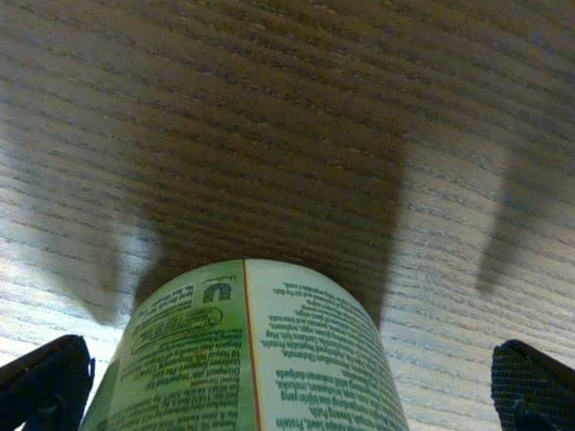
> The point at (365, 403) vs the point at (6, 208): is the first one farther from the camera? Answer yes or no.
no
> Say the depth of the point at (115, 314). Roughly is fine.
about 108 mm
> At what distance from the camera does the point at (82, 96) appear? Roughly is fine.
about 82 mm
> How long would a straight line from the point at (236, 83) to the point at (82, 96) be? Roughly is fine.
about 31 mm
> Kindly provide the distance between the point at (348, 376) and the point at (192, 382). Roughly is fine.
about 28 mm
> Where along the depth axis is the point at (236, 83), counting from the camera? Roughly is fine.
about 82 mm
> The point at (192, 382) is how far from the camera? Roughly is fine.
about 68 mm
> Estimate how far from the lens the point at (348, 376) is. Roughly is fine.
about 75 mm
